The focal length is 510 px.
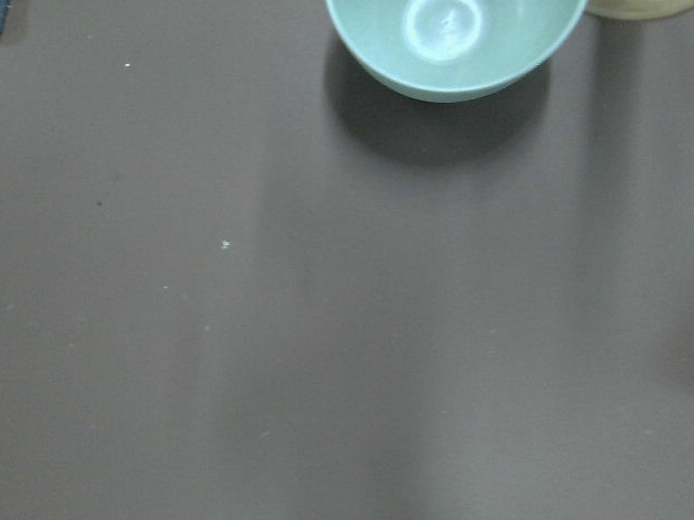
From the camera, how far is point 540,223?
0.969ft

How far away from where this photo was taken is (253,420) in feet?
1.010

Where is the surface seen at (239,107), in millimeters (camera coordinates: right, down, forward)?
(-68, -96, 322)

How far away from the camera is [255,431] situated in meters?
0.307

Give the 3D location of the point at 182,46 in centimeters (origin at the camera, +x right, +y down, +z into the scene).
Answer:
(-10.6, -13.8, 32.9)

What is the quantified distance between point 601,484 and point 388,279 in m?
0.164

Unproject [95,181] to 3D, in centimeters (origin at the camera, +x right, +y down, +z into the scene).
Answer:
(-16.2, -5.1, 33.0)

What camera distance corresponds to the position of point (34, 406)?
0.325 meters

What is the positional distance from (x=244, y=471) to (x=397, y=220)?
0.176 metres

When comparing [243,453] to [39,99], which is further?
[39,99]

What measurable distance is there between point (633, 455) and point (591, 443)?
2.3 cm

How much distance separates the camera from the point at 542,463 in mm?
287

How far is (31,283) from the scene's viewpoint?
33.1 centimetres

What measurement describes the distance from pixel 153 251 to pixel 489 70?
0.230 m

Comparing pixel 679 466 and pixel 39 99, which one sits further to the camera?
pixel 39 99

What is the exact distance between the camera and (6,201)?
337 mm

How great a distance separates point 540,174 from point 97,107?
0.282m

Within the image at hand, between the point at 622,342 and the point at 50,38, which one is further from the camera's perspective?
the point at 50,38

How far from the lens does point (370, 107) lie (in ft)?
1.024

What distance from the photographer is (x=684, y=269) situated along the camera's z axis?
0.285 metres

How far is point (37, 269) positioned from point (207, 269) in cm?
11.5
